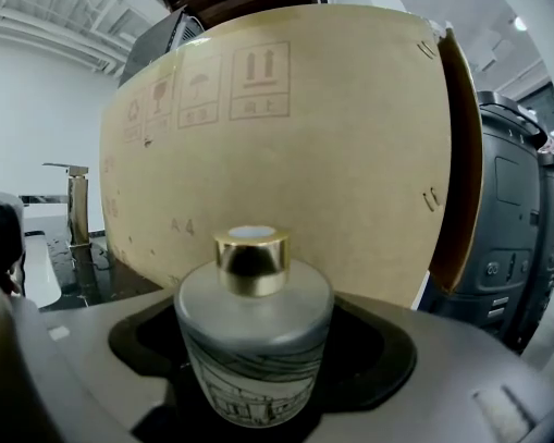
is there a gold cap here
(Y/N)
Y
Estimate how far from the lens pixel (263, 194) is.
Approx. 128 mm
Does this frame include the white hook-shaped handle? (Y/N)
N
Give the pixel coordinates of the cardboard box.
(268, 142)
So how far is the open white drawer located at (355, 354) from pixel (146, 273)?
No open white drawer in this image
